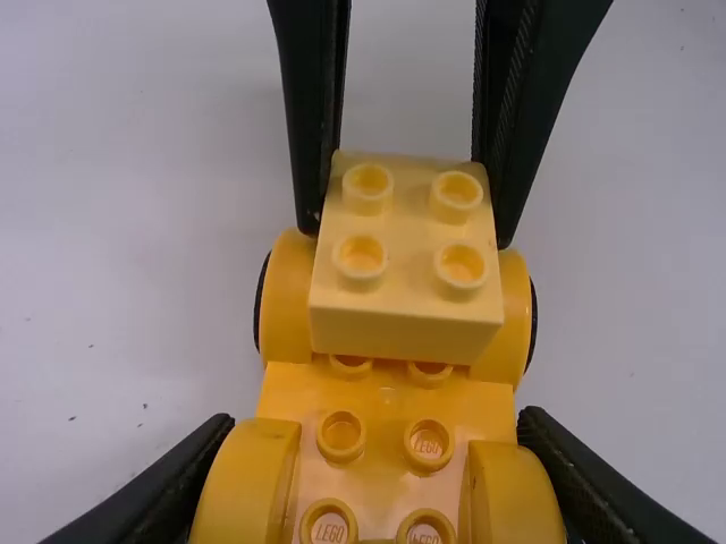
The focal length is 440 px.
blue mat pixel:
Not visible.
